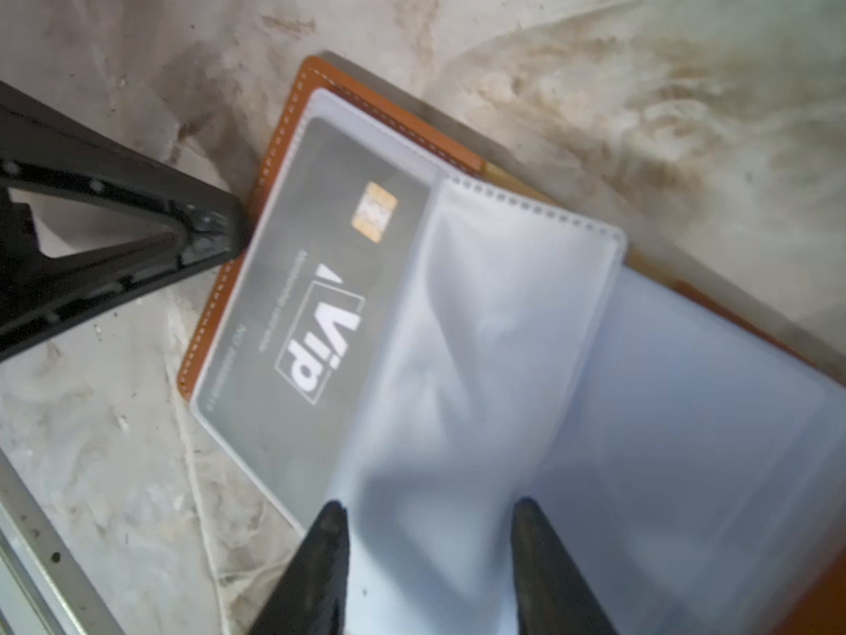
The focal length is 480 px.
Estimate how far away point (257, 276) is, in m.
0.127
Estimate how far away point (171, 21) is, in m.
0.149
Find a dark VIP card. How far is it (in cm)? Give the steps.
Location: (291, 356)
Edges: (251, 469), (367, 149)
Apparent size = √((367 - 251)² + (469 - 149)²) = 340 px
Real size ≈ 8.6 cm
Distance = focal length · real size / apparent size = 480 · 8.6 / 340 = 12.1 cm
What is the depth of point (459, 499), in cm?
9.8
